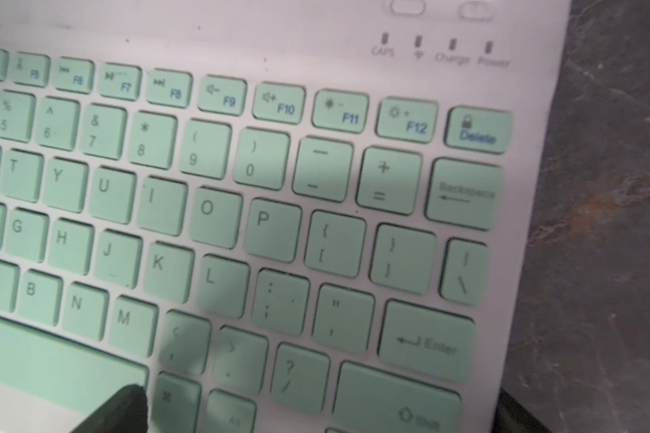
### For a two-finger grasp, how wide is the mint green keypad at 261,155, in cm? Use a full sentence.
The mint green keypad at 261,155 has a width of 1.5 cm.

